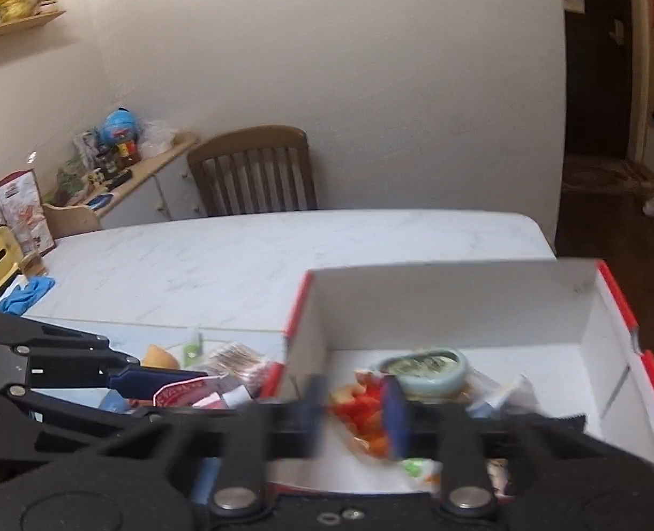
The point at x=60, y=493 has a depth from the camera of 0.05 m.
Of the point at x=457, y=164 and the point at x=465, y=435, nearest the camera position is the point at x=465, y=435.
The point at x=646, y=133 sits 2.09 m from the camera.
Depth-wise, of the point at x=165, y=17 and the point at x=569, y=67, the nearer is the point at x=165, y=17.
The picture puts the point at x=150, y=59 at a depth of 1.24 m.
As the crow flies, the point at x=569, y=67 to the point at x=465, y=435 is 2.99 m.
